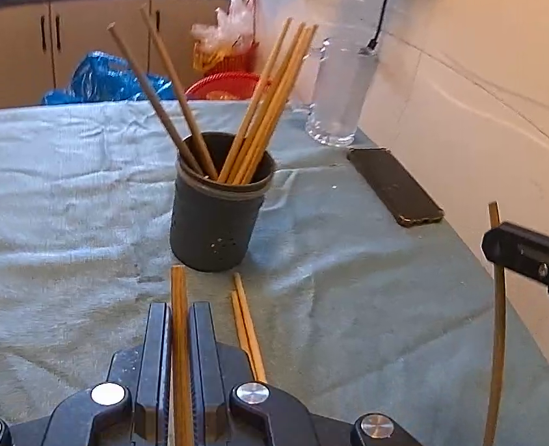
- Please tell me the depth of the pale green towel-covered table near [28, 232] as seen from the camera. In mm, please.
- 334mm
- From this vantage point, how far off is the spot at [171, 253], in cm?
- 36.5cm
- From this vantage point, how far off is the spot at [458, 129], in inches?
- 24.6in
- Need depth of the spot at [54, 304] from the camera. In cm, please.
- 28.5cm
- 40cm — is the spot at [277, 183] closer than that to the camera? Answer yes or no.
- no
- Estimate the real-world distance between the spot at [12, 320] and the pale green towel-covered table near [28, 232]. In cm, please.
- 10.7cm
